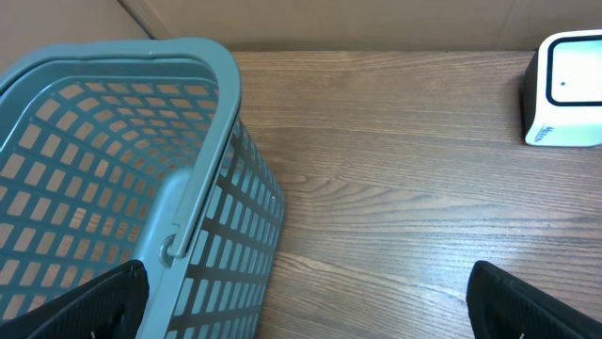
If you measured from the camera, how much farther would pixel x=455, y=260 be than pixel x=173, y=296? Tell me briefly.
Close to 20.1 cm.
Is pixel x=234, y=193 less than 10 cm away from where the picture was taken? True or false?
false
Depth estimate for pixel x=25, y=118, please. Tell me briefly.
The depth is 33.8 cm.
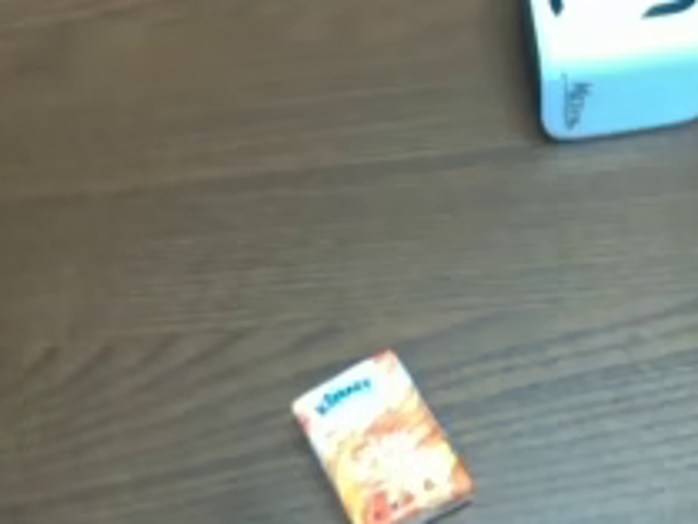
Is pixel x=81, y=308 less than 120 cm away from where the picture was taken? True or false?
true
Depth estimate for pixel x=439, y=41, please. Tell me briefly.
The depth is 60.4 cm.
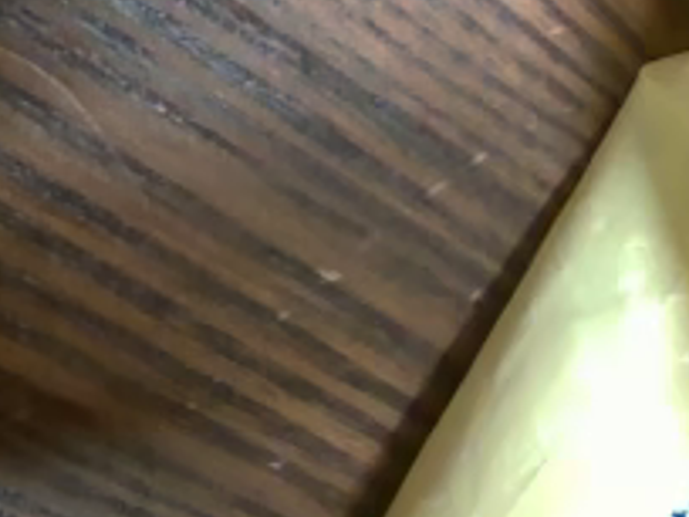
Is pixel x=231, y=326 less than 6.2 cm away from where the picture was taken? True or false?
false
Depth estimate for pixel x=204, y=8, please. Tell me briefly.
The depth is 7.9 cm.
